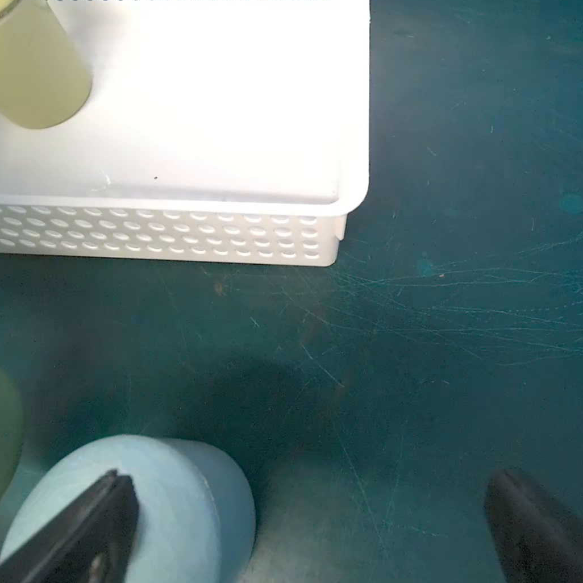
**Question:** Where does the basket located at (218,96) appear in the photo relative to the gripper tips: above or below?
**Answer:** above

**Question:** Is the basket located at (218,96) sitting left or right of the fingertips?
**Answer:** left

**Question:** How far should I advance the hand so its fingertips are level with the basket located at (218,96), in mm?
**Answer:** 304

